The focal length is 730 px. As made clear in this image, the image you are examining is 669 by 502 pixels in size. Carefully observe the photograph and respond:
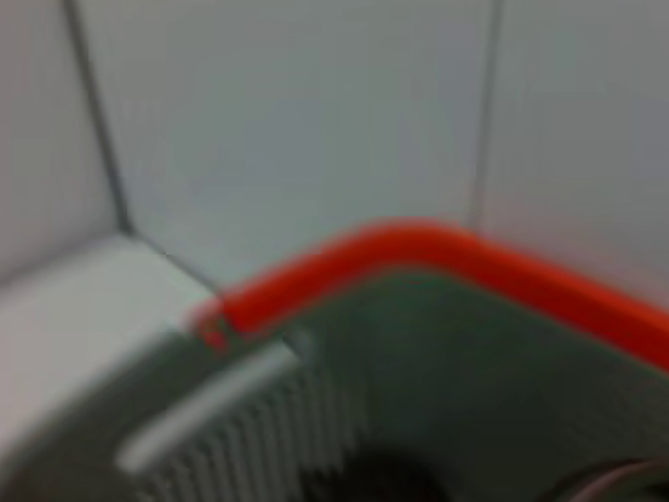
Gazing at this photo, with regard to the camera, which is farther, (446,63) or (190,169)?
(190,169)

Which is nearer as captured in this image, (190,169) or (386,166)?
(386,166)

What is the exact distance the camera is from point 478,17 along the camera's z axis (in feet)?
1.101

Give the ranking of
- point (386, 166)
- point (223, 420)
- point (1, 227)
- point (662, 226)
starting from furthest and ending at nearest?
point (1, 227) → point (386, 166) → point (223, 420) → point (662, 226)

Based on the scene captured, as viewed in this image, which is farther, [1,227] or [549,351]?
[1,227]

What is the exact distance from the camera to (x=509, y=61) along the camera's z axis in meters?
0.334

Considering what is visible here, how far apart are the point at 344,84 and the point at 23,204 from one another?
0.374 m

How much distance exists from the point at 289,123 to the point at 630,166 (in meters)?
0.221

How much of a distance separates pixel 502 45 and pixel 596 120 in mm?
56

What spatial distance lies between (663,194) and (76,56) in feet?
1.596

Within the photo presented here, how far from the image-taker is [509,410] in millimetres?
370

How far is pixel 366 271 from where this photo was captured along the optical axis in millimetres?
357

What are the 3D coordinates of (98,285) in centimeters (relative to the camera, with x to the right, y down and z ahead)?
(-19.6, 2.9, 61.1)

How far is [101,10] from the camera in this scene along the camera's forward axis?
56.4cm

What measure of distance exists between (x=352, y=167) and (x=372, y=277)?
9.7 cm

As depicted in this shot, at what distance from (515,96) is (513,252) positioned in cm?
7.2

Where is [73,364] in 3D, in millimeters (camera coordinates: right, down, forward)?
(-191, 83, 539)

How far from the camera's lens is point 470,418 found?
394 millimetres

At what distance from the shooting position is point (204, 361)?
32.3cm

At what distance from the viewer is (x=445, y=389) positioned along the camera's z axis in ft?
1.301

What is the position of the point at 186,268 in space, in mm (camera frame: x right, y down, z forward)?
(-128, 15, 633)

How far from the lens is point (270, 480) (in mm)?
399

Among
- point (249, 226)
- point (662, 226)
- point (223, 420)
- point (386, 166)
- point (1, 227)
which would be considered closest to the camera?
point (662, 226)
